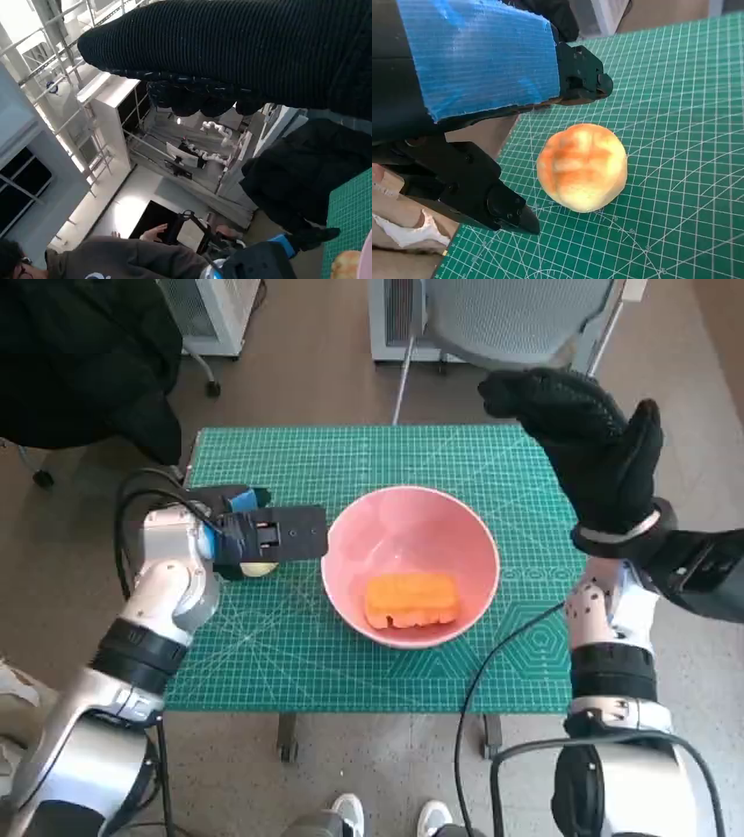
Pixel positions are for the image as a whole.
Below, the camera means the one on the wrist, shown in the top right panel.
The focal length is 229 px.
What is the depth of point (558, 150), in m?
0.186
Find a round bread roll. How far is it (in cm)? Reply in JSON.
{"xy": [582, 167], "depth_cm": 16.9}
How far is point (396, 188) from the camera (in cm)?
52.4
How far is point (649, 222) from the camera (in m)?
0.170
